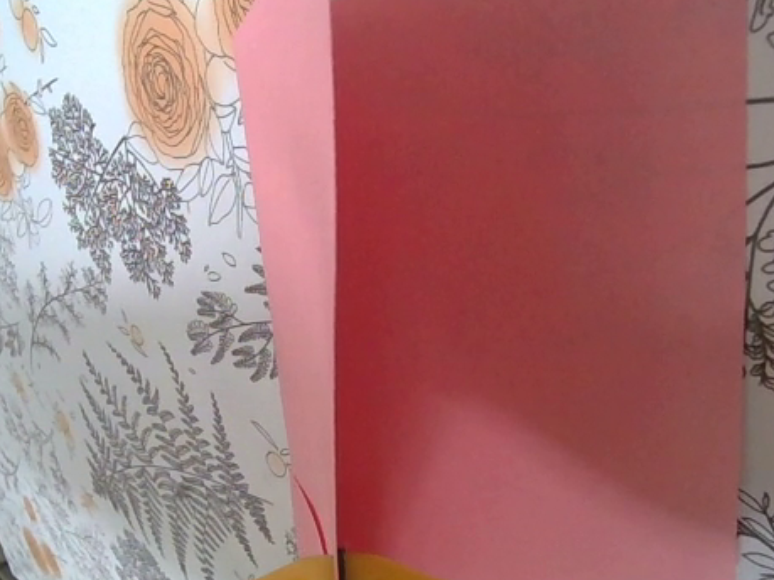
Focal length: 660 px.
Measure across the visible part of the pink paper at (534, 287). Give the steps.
Physical size ≈ 6.8 cm
Edge pixels: (338, 287), (742, 287)
Apparent size = 742 − 338 = 404 px
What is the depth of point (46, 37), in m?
0.20
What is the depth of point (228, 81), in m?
0.14
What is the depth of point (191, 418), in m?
0.21
